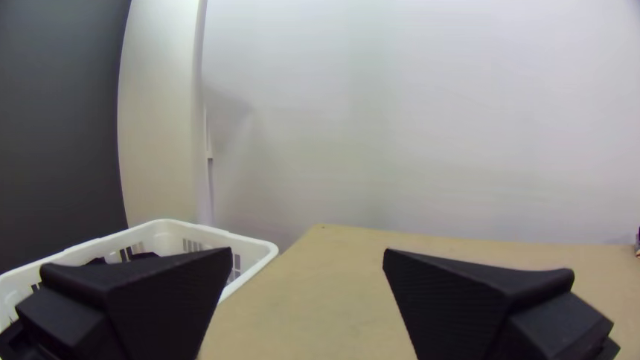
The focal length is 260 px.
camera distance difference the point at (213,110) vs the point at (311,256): 27.4 cm
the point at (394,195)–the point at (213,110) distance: 57.4 cm
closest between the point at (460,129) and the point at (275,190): the point at (460,129)
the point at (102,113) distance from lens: 79.7 cm
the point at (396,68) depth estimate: 56.3 cm
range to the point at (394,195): 62.3 cm
